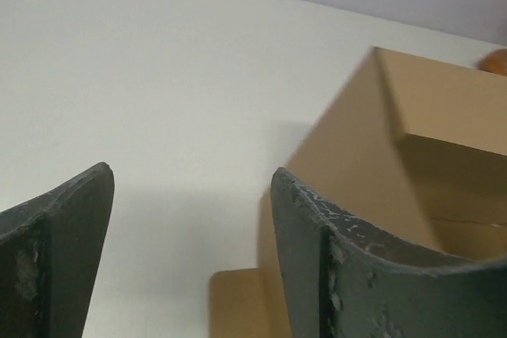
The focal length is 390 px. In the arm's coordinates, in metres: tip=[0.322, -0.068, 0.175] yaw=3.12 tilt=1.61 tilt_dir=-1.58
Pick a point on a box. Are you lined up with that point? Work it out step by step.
Box: at (493, 128)
Spot straight below the gripper: (140, 300)
Gap right in the image ≈ 0.157 m
Gap up in the image ≈ 0.046 m
Image right, in the arm's axes = (cos(yaw), sin(yaw)) = (cos(3.12), sin(3.12)) = (-1.000, 0.022)
Image up, in the arm's axes = (-sin(yaw), cos(yaw)) = (-0.022, -1.000)
Move = gap right × image right + gap up × image up = 0.157 × (-1.000, 0.022) + 0.046 × (-0.022, -1.000) = (-0.158, -0.043) m
Target = tip + move = (0.322, -0.068) + (-0.158, -0.043) = (0.164, -0.111) m
Length of the move = √((-0.158)² + (-0.043)²) = 0.164 m
Lined up (within 0.02 m)? 0.164 ≥ 0.02, so no
